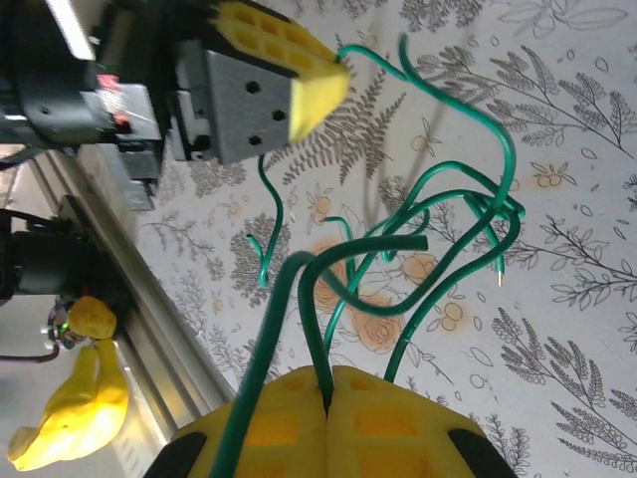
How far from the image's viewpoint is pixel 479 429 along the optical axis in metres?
0.064

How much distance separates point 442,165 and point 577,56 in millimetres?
70

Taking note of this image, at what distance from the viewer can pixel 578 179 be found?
15.9 cm

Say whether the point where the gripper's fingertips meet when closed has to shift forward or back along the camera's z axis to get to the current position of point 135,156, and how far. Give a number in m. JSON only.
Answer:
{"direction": "forward", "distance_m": 0.049}

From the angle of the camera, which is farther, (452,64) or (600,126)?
(452,64)

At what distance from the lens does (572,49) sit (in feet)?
0.539

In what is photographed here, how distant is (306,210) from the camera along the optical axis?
9.62 inches

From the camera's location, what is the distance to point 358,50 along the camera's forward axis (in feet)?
0.737

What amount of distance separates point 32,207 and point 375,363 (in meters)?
0.569

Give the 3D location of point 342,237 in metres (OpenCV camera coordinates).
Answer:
(0.012, -0.001, 0.226)

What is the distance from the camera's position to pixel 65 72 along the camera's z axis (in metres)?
0.141

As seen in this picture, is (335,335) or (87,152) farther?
(87,152)

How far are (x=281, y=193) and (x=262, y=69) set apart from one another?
0.117 m

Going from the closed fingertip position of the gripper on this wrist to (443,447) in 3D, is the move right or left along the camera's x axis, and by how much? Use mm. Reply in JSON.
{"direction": "right", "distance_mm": 17}

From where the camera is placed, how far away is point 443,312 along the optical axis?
0.187m

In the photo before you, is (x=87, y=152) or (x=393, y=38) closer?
(x=393, y=38)

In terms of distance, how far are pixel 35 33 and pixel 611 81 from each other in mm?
221

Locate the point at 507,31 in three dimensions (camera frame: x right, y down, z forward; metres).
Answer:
(0.088, -0.098, 0.181)

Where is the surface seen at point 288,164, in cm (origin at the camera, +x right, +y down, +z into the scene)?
(-2.2, -4.9, 25.7)

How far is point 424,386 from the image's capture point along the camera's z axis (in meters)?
0.189

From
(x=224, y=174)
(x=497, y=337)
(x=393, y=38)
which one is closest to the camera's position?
(x=497, y=337)

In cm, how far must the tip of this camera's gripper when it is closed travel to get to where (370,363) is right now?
12.1

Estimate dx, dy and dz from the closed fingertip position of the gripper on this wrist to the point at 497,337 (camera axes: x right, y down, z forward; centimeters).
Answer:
(7.7, 0.8, 7.9)

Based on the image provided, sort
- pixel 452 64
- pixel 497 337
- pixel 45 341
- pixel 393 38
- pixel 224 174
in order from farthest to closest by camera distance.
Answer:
pixel 45 341 > pixel 224 174 > pixel 393 38 > pixel 452 64 > pixel 497 337

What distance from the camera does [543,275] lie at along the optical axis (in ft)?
0.535

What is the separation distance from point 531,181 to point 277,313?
0.148 m

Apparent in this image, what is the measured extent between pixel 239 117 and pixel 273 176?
0.102m
